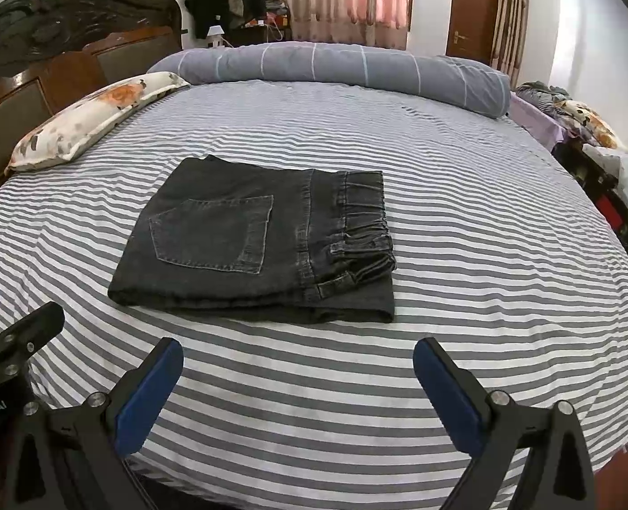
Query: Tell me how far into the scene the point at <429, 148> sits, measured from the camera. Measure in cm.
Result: Depth: 51.8 cm.
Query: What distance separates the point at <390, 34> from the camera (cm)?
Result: Depth: 234.6 cm.
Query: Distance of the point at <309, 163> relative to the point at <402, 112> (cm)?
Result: Estimated: 45.0 cm.
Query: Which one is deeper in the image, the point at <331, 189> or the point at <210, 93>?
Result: The point at <210, 93>, by depth.
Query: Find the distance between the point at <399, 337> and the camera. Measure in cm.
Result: About 23.8 cm from the camera.
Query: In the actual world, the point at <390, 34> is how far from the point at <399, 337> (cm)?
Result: The distance is about 348.1 cm.
